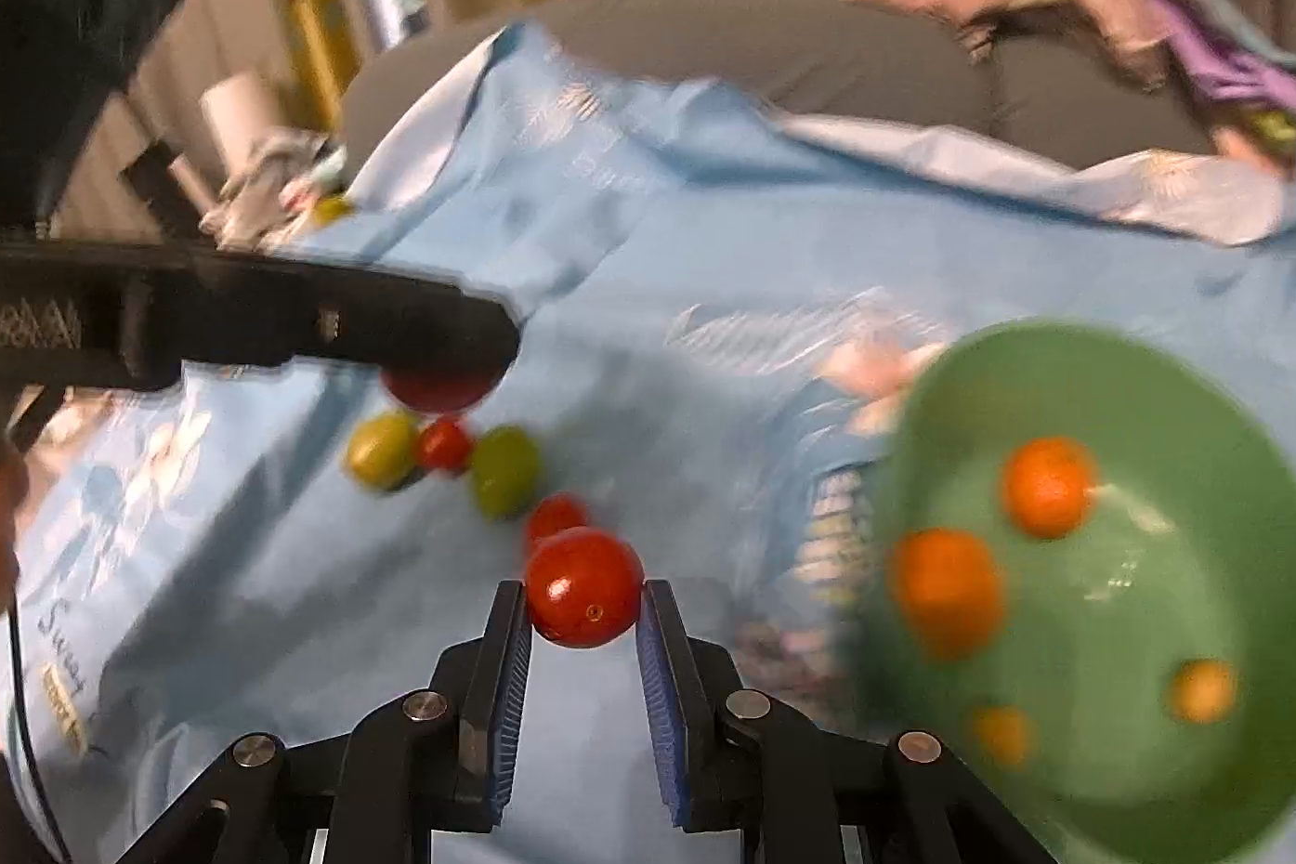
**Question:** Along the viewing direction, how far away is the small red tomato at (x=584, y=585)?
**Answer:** 112 millimeters.

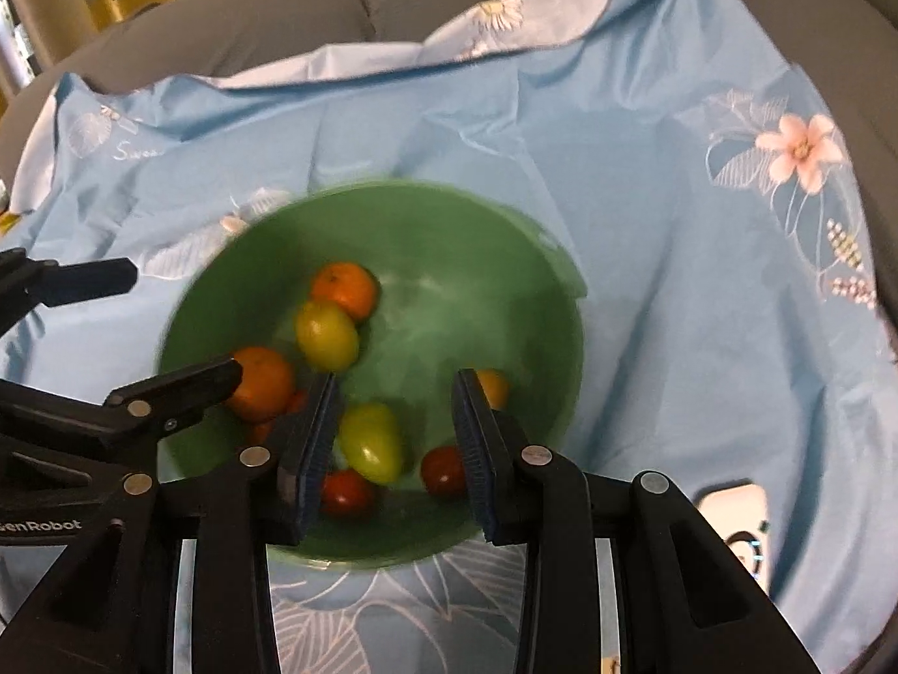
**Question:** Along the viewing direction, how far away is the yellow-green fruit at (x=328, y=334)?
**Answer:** 230 millimeters.

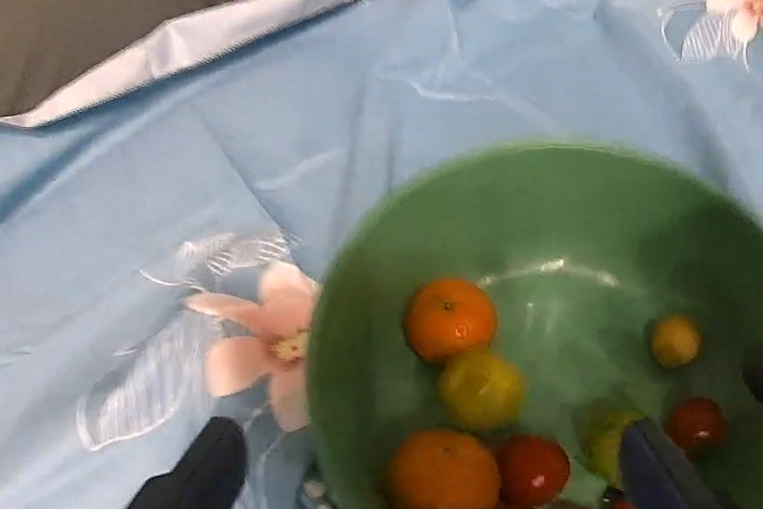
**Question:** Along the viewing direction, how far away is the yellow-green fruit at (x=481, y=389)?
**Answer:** 214 millimeters.

